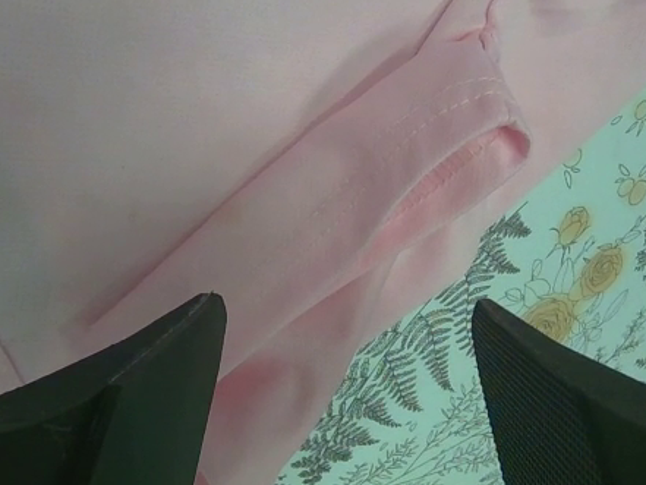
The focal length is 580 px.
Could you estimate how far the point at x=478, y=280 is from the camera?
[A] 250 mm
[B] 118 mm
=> [A]
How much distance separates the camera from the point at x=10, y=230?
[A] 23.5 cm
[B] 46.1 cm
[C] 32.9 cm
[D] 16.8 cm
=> [D]
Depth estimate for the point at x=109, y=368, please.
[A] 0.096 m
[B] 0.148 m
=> [A]
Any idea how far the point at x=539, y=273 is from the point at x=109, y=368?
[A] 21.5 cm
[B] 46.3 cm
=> [A]
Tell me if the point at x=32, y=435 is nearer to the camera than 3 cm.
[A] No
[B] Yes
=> [A]
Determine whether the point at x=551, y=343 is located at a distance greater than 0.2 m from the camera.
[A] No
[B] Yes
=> [A]
